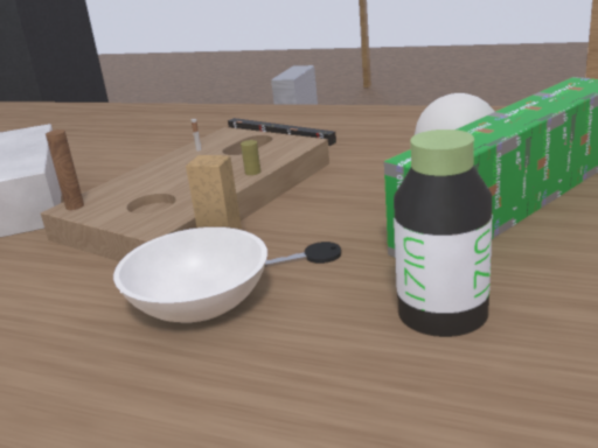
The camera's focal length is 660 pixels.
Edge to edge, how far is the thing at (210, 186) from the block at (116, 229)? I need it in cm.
0.4 cm
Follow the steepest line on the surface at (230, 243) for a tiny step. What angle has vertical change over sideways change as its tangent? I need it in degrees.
65 degrees
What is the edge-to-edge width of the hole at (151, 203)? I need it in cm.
3.6 cm
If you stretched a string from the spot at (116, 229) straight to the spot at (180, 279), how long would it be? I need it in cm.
6.8 cm
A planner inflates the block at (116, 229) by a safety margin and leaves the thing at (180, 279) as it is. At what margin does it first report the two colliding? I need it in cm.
0.9 cm
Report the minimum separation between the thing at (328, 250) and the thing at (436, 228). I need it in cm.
6.3 cm
